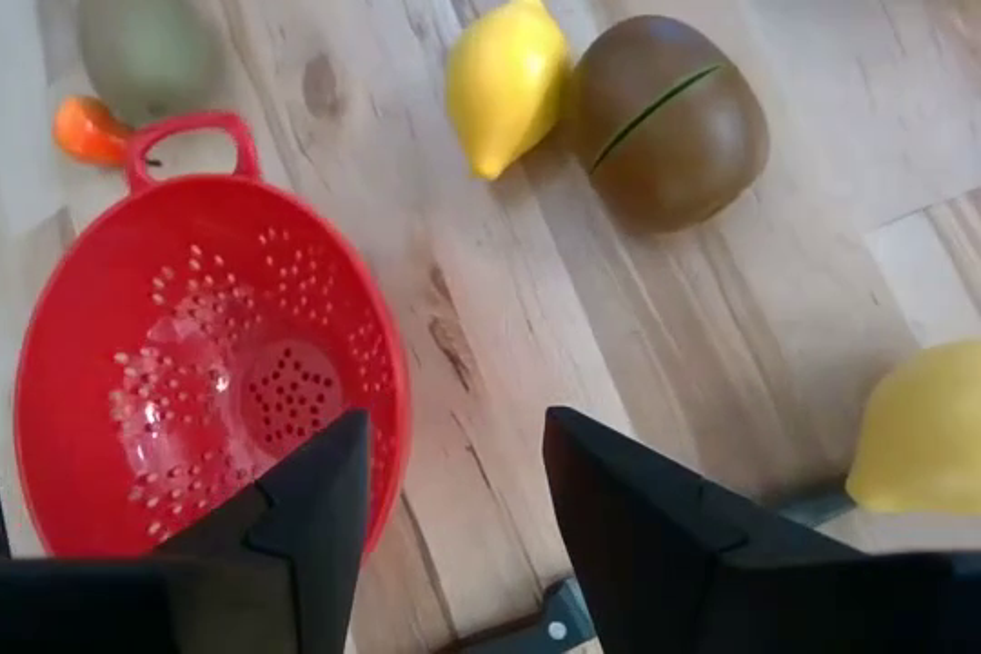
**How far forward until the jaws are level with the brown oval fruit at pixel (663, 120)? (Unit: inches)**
3.2 in

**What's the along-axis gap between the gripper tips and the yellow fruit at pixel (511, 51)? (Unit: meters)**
0.112 m

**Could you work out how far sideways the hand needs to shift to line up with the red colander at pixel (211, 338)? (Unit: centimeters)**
9.2 cm left

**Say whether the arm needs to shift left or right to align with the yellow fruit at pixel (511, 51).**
right

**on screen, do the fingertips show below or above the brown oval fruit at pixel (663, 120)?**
below

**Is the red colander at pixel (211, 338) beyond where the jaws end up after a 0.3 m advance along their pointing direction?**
no

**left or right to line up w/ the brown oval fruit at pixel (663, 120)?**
right

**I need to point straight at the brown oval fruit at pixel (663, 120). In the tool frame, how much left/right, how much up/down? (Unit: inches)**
2.4 in right, 2.1 in up

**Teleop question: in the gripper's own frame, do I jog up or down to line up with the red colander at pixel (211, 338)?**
down

